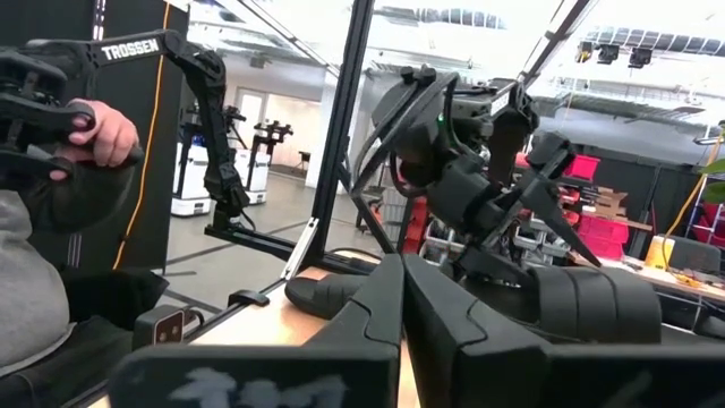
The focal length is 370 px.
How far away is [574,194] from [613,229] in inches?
13.88

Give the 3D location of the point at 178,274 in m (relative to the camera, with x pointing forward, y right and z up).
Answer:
(2.379, -1.213, -0.453)

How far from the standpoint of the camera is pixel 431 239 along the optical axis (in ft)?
7.336

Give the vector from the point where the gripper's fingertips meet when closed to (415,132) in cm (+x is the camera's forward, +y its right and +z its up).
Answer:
(21.9, 3.5, 8.4)

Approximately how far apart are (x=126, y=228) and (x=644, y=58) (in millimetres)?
4361

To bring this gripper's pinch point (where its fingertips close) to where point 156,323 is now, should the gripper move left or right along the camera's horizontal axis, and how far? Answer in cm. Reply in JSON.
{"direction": "left", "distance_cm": 22.8}

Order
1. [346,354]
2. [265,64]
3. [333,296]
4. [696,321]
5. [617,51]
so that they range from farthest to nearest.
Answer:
[265,64]
[617,51]
[696,321]
[333,296]
[346,354]

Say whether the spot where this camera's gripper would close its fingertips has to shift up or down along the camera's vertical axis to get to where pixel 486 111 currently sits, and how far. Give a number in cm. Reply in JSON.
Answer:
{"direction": "up", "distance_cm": 11.6}

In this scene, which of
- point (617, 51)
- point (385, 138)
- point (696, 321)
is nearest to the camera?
point (385, 138)

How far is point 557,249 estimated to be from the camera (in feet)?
6.389

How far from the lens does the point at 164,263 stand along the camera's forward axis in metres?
2.318

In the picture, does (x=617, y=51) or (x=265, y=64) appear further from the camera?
(x=265, y=64)

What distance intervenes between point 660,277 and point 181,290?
263.1cm

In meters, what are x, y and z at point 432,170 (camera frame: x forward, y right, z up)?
(0.359, 0.066, 0.034)

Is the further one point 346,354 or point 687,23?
point 687,23

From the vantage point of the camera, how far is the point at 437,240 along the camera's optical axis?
2.186 metres

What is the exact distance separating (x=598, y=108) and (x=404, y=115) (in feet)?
14.227

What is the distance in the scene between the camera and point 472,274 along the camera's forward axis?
1.083 feet

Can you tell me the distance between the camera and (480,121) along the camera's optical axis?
37.6 cm

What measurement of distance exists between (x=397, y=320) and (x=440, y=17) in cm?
388.2

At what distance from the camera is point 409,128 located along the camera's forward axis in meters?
0.325

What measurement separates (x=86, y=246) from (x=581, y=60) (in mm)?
4325

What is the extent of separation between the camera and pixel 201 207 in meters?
3.544

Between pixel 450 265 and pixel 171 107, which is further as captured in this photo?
pixel 171 107

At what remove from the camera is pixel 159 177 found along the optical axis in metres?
2.155

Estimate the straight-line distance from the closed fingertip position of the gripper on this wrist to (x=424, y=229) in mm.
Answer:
2376

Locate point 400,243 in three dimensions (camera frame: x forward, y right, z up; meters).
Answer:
(2.555, 0.252, -0.261)
